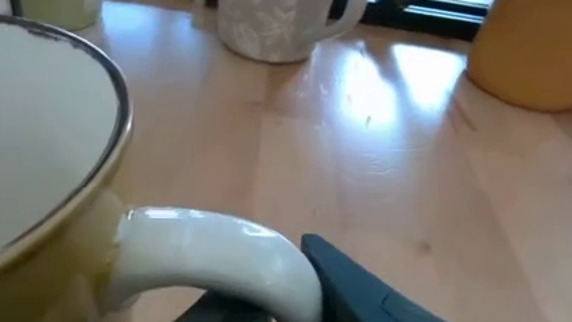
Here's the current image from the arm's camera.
### distance camera point x=405, y=124
No need to be exact. Tell me briefly.
Point x=405, y=124 lies at roughly 332 mm from the camera.

### In terms of distance to the camera, which is greater: point x=182, y=198 or point x=517, y=77? Tell me briefly.
Looking at point x=182, y=198 and point x=517, y=77, the one further back is point x=517, y=77.

### Estimate the real-world distance between point x=517, y=77 and point x=456, y=173. No need to be exact. Tell me briefly.
Point x=517, y=77 and point x=456, y=173 sit about 138 mm from each other.

